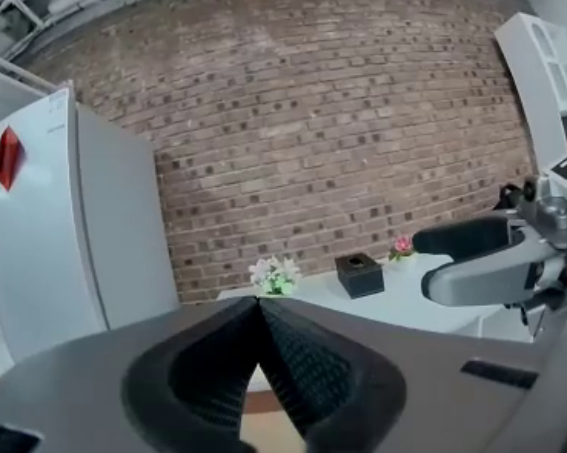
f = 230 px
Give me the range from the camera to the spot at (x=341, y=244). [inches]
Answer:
44 inches
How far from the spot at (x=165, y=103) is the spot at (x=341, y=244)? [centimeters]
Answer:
113 centimeters
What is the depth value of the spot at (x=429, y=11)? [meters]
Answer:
0.99 meters
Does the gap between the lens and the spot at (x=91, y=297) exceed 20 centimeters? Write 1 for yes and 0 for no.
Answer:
1
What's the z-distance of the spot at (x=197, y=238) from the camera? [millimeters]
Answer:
1072 millimeters
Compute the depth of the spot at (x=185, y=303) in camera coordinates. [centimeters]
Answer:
111 centimeters
